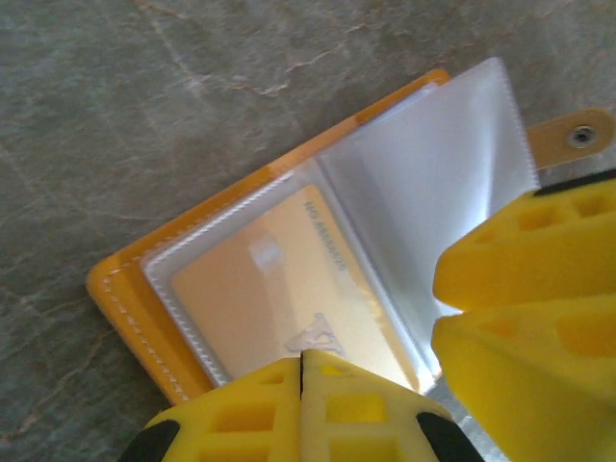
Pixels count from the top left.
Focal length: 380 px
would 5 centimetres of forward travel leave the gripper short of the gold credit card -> nope
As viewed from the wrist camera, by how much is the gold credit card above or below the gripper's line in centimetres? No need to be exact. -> 1 up
